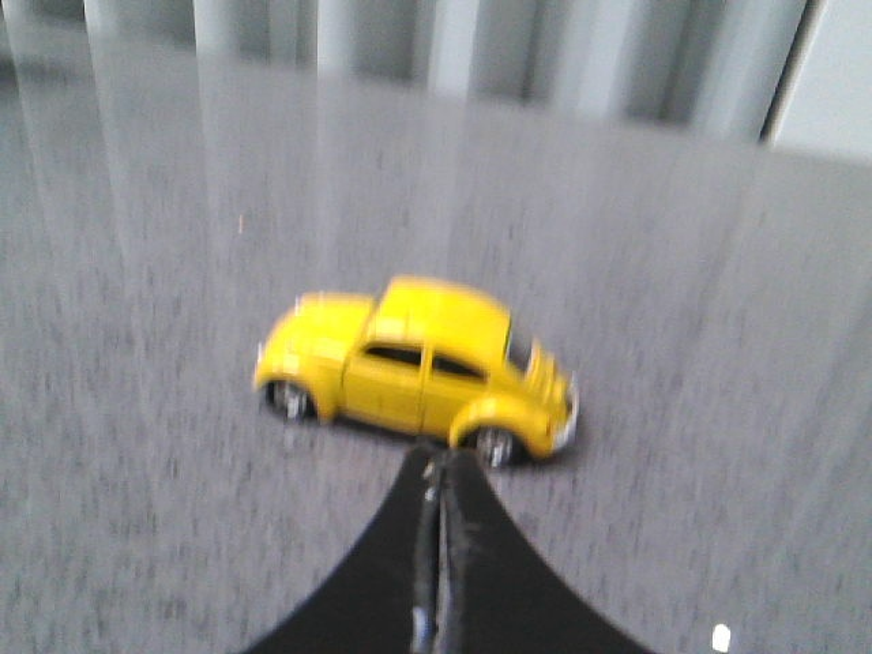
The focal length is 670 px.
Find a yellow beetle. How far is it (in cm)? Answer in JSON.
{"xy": [433, 360], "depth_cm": 20.9}
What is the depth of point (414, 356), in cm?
21.1
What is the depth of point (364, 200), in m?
0.393
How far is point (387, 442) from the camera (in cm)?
22.2
